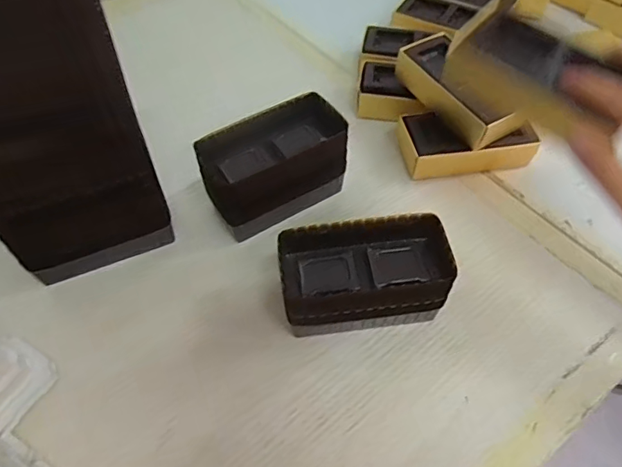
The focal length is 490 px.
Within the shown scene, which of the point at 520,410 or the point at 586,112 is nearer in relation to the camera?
the point at 586,112

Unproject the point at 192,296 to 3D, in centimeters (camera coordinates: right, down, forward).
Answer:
(-9.5, 5.0, 39.3)

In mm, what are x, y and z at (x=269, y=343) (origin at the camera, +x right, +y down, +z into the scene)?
(-31, 83, 368)

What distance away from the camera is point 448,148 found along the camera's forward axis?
17.10 inches

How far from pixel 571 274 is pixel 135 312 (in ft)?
1.142

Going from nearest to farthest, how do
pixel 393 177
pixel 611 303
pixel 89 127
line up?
pixel 89 127
pixel 611 303
pixel 393 177

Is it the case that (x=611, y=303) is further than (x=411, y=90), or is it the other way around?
(x=411, y=90)

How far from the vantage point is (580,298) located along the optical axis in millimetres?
379

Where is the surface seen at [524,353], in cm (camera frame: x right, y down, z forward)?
(15.6, 8.8, 35.8)

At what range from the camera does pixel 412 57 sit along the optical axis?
1.460ft

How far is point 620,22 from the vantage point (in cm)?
57.5

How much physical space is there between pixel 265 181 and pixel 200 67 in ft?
0.760

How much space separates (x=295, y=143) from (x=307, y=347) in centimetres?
16.3

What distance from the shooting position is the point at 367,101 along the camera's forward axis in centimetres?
48.0

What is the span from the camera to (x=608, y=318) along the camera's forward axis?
0.368m

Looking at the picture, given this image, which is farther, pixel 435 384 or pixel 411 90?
pixel 411 90

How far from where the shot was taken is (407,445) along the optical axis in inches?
12.57

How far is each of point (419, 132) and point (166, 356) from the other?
11.25 inches

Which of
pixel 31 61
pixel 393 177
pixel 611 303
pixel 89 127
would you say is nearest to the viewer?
pixel 31 61

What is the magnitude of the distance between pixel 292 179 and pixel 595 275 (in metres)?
0.255

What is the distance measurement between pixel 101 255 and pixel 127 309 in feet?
0.157

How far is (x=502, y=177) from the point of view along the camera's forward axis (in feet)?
1.488

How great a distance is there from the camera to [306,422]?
332mm
